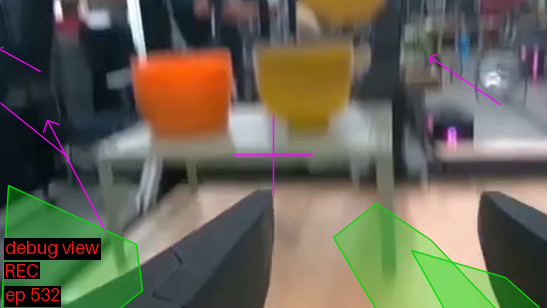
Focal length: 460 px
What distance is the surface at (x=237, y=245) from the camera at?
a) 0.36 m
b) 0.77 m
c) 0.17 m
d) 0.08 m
d) 0.08 m

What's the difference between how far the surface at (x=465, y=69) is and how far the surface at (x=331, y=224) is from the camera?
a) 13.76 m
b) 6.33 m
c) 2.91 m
c) 2.91 m

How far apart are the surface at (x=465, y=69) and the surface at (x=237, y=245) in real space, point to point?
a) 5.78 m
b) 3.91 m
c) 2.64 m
b) 3.91 m

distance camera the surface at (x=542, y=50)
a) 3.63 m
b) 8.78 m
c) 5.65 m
a) 3.63 m

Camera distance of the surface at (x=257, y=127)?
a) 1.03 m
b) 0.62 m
b) 0.62 m

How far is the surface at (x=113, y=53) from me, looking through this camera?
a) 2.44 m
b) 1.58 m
a) 2.44 m

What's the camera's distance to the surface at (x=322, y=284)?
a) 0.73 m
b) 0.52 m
b) 0.52 m

